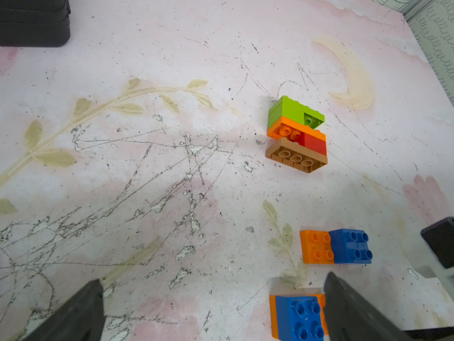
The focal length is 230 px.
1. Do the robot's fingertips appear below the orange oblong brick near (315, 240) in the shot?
yes
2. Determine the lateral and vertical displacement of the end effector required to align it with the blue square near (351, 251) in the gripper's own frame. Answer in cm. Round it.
14 centimetres right; 9 centimetres down
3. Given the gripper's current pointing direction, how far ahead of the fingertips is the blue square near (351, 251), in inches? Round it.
4 inches
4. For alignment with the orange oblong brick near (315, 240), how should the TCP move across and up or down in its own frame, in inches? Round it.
4 inches right; 4 inches down
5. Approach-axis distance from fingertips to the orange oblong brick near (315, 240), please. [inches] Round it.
5 inches
